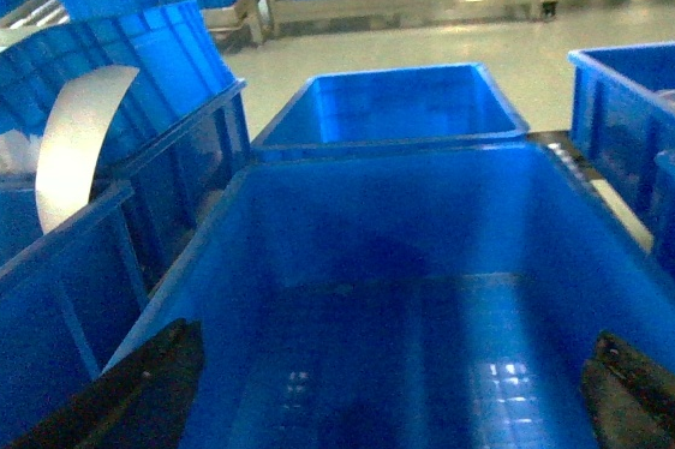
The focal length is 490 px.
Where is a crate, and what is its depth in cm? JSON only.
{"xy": [447, 105], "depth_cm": 90.1}
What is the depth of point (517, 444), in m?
0.378
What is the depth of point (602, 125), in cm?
75.9
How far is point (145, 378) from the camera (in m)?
0.081
